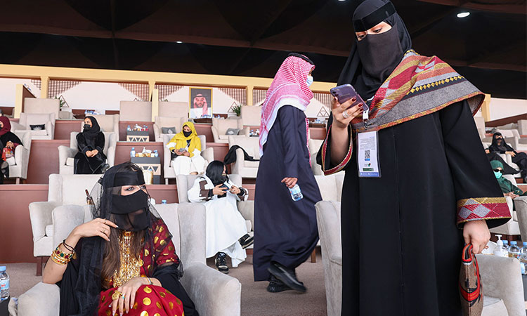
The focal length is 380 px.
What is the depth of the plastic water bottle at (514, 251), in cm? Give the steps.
Opposite edges: (515, 241), (514, 257)
True size ≈ 10.1 cm
Size in pixels = √((515 - 514)² + (257 - 241)²) = 16 px
Distance = focal length × true size / size in pixels = 380 × 10.1 / 16 = 239.9 cm
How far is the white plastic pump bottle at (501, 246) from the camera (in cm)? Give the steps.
Opposite edges: (501, 235), (501, 256)
True size ≈ 10.9 cm
Size in pixels = 256 - 235 = 21 px
Distance = focal length × true size / size in pixels = 380 × 10.9 / 21 = 197.2 cm
